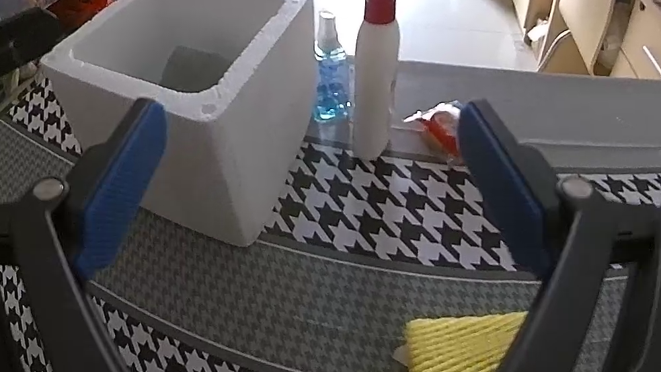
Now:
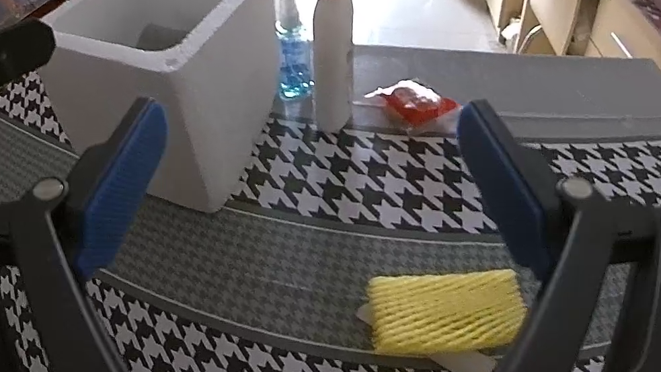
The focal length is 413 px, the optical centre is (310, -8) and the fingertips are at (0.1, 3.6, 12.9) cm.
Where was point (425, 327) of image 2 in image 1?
[462, 371]
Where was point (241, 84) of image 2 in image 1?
[278, 116]
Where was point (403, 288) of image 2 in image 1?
[442, 331]
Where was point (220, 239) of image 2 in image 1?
[253, 275]
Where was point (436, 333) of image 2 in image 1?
out of view
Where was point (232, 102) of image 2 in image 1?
[269, 133]
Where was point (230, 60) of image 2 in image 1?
[268, 95]
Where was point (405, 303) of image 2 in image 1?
[443, 347]
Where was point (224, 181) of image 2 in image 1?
[257, 213]
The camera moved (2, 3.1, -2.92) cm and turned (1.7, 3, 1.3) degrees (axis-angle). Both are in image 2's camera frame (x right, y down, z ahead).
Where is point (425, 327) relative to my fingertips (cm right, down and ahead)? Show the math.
In image 1: (462, 371)
Lens distortion: too large to triangulate
Estimated depth ≈ 19.0 cm
Right of the camera ≈ 7.4 cm
Down from the camera ≈ 21.4 cm
Offset = (right, down, depth) - fingertips = (7.4, 21.4, 19.0) - (0.1, 3.6, 12.9) = (7.3, 17.8, 6.1) cm
Would the fingertips close on that exact spot? no
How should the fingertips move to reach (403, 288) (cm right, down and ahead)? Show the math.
In image 1: (442, 331)
Lens distortion: too large to triangulate
Estimated depth ≈ 22.7 cm
Right of the camera ≈ 6.5 cm
Down from the camera ≈ 20.6 cm
Offset = (right, down, depth) - fingertips = (6.5, 20.6, 22.7) - (0.1, 3.6, 12.9) = (6.4, 17.0, 9.8) cm
Would the fingertips close on that exact spot? no
